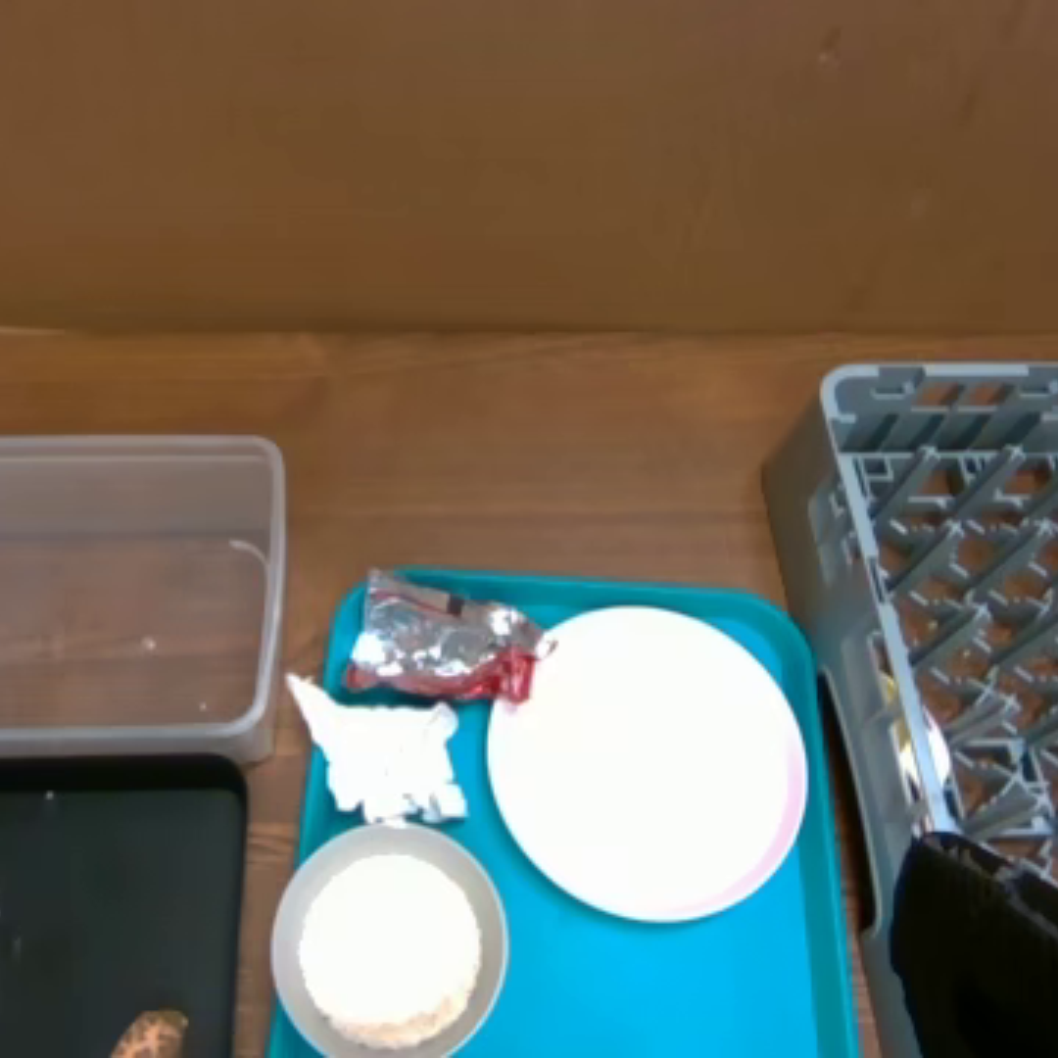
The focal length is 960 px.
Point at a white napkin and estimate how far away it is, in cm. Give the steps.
Pixel: (377, 739)
Edge pixels: (377, 706), (377, 821)
Size in pixels = 821 - 706 = 115 px
True size ~ 6.5 cm
Depth = focal length * true size / size in pixels = 960 * 6.5 / 115 = 54.3 cm
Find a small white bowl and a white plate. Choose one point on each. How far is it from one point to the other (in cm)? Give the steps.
Small white bowl: pixel (418, 841), depth ~ 53.1 cm
White plate: pixel (648, 759), depth ~ 57.3 cm
Offset across the image ~ 14.1 cm
Depth offset = 57.3 - 53.1 = 4.2 cm
Total distance = sqrt(offset across the image**2 + depth offset**2) = sqrt(14.1**2 + 4.2**2) = 14.7 cm
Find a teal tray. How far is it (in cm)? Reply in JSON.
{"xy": [730, 983], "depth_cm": 51.6}
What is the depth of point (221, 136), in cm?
60.0
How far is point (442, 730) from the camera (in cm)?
57.1
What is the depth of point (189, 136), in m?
0.600
